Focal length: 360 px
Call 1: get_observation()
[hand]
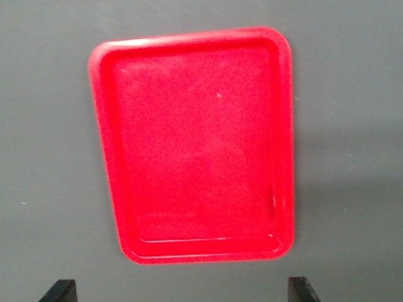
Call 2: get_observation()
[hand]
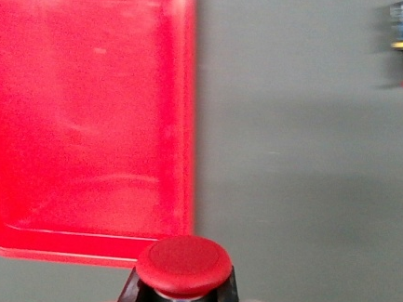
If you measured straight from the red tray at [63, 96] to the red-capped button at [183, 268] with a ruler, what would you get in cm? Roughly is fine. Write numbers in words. thirty-one centimetres
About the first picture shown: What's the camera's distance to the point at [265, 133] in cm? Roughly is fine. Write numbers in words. fifty-two centimetres
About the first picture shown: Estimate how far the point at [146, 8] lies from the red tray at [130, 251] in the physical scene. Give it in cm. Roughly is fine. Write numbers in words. thirty-six centimetres
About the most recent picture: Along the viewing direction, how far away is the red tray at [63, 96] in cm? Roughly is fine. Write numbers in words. thirty-nine centimetres
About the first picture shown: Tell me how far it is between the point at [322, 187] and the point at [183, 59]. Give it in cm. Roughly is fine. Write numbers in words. twenty-seven centimetres
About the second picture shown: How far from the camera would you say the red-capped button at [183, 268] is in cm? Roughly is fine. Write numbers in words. fourteen centimetres
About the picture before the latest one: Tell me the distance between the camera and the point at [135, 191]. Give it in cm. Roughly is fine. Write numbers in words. fifty-five centimetres
